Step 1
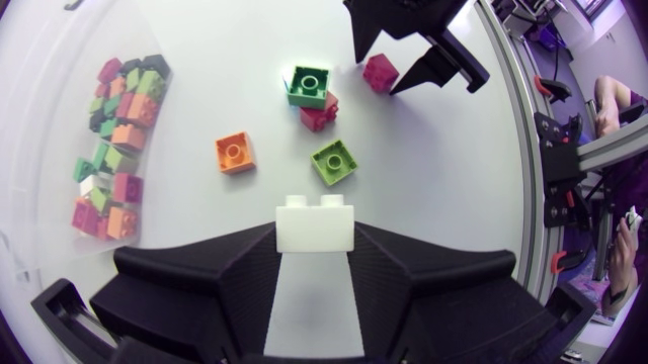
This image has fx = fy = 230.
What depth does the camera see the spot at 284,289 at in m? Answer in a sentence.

I'd say 0.194 m.

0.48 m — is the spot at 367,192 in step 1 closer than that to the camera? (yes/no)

yes

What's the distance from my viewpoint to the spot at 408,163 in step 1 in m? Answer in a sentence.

That's 0.223 m.

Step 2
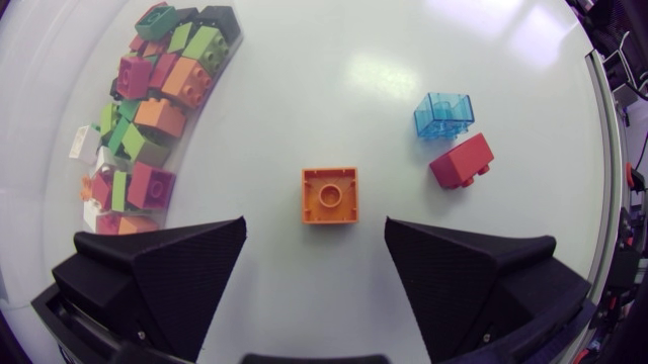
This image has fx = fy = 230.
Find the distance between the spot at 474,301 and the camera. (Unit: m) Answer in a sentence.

I'd estimate 0.041 m.

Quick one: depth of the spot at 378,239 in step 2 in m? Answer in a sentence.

The camera is 0.141 m from the spot at 378,239 in step 2.

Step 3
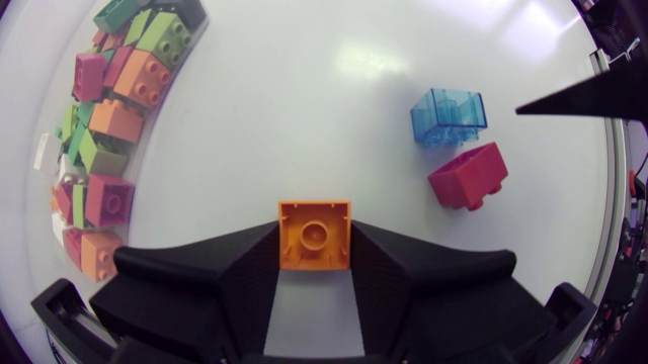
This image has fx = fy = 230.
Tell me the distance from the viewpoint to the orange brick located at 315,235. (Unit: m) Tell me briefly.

Looks like 0.097 m.

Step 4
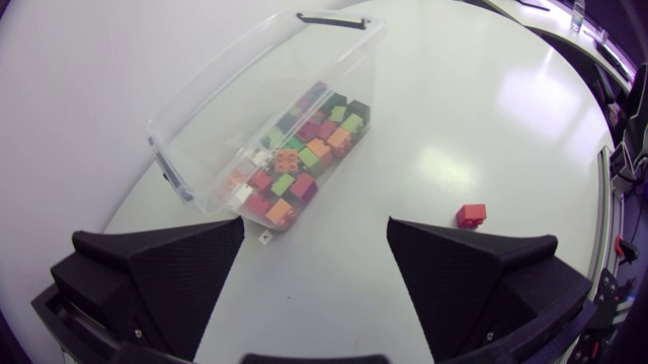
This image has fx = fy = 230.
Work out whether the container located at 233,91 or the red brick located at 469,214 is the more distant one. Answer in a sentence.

I think the container.

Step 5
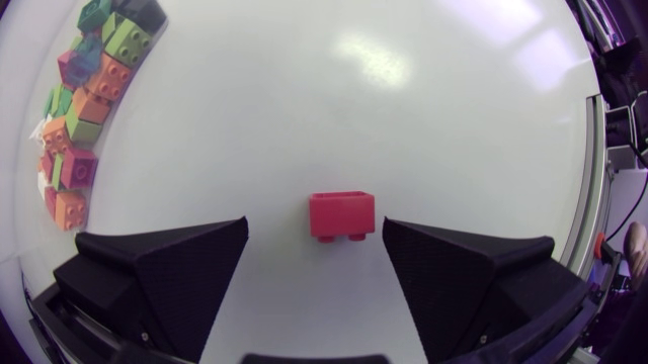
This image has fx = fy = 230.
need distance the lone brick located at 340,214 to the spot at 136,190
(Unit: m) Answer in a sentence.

I'd say 0.156 m.

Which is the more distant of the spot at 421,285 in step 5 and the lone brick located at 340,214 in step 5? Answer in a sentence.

My answer is the lone brick located at 340,214 in step 5.

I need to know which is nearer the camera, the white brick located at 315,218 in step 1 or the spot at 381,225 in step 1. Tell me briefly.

Closer: the white brick located at 315,218 in step 1

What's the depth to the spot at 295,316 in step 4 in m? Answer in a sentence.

Its depth is about 0.241 m.

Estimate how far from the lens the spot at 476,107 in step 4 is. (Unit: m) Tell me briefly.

Somewhere near 0.333 m.

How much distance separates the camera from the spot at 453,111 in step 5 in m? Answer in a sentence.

Its depth is about 0.141 m.

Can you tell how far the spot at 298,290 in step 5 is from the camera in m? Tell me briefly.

Looks like 0.136 m.

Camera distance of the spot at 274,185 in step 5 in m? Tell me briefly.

Depth: 0.139 m.

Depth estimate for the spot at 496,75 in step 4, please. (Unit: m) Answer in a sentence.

I'd estimate 0.360 m.

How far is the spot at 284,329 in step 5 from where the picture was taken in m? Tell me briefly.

About 0.134 m from the camera.

